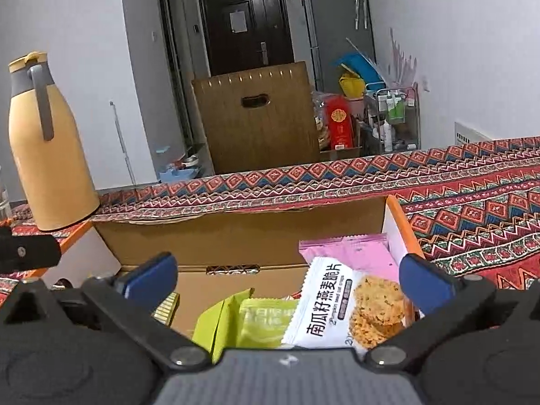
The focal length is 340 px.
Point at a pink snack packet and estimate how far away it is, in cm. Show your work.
Position in the image: (363, 253)
Endpoints: (308, 240), (393, 258)
Span in pixels = sqrt((393 - 308)^2 + (258 - 240)^2) = 87 px
Physical span: about 7.1 cm
Depth = focal length * physical span / span in pixels = 340 * 7.1 / 87 = 27.7 cm
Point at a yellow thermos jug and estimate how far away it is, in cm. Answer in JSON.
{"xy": [50, 161], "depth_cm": 47.1}
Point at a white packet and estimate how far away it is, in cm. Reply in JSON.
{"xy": [320, 323], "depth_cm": 17.0}
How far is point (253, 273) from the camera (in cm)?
33.5
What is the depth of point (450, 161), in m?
0.533
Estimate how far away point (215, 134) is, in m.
1.093
